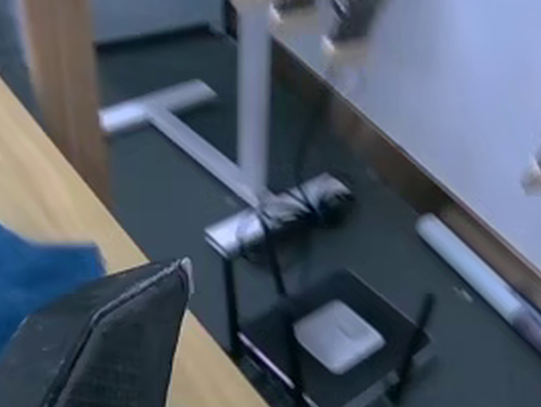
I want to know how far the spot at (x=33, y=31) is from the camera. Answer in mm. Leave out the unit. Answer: 584
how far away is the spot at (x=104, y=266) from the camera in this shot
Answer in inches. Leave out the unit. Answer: 19.1
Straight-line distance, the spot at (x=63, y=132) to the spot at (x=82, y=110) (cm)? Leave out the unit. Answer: 2.2
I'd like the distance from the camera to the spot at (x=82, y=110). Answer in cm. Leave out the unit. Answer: 63.4
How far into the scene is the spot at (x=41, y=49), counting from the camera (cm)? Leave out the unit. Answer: 59.2
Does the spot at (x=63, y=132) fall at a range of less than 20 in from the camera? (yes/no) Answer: no
